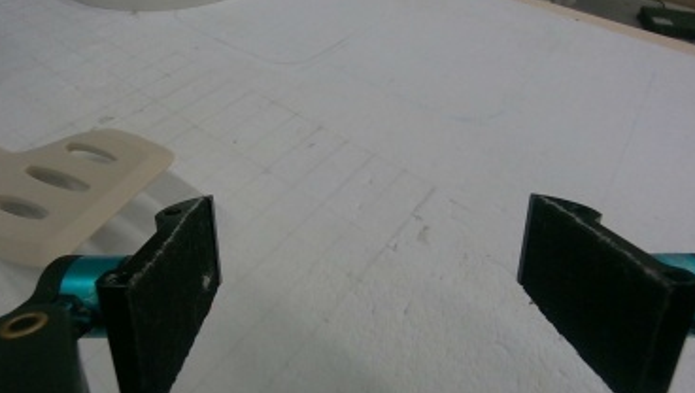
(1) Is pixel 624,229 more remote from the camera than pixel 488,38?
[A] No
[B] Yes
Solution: A
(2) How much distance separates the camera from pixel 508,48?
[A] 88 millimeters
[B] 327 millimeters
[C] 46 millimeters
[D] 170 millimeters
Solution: B
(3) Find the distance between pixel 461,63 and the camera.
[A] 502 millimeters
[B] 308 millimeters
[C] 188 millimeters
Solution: B
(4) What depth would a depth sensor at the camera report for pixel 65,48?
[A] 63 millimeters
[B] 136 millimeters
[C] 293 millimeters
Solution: C
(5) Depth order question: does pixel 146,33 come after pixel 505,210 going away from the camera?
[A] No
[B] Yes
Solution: B
